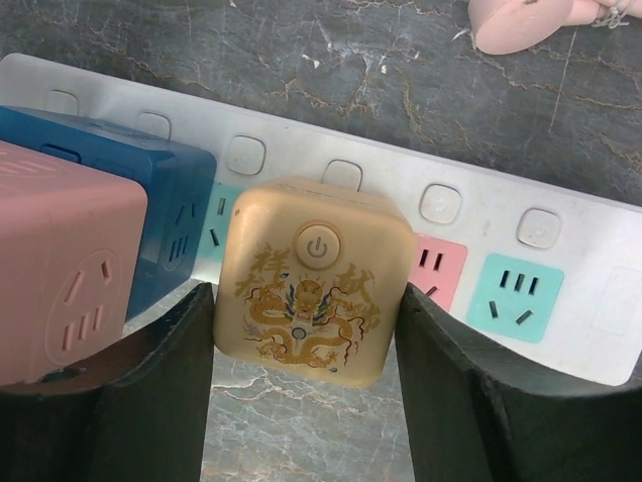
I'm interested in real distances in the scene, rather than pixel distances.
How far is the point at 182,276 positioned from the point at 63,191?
0.088 meters

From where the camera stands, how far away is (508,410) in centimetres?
6.4

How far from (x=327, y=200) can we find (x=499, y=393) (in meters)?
0.078

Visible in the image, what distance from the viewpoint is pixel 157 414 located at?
0.285 ft

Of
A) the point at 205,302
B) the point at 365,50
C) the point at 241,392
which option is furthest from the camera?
the point at 241,392

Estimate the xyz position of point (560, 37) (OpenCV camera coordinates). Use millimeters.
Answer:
(107, -90, 195)

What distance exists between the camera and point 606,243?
181 mm

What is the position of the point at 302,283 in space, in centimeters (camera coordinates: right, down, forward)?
(-0.6, 1.3, 12.9)

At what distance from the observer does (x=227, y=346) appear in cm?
13.1

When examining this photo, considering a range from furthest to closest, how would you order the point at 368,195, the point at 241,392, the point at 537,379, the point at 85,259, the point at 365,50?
the point at 241,392 → the point at 365,50 → the point at 368,195 → the point at 85,259 → the point at 537,379

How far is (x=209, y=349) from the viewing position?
0.131m

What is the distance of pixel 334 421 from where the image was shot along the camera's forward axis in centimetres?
23.8

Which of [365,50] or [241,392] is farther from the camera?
[241,392]

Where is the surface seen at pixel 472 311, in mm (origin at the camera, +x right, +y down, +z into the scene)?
(66, 31, 190)

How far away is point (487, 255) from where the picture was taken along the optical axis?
18.5 cm

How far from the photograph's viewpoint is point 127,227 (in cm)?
11.7

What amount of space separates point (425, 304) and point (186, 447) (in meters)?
0.072

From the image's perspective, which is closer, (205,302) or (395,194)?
(205,302)

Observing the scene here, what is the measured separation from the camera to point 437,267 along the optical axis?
0.187m

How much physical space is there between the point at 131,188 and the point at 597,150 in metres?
0.201

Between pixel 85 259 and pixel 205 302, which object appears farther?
pixel 205 302

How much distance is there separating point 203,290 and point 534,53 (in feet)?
0.582

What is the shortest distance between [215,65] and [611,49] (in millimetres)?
180
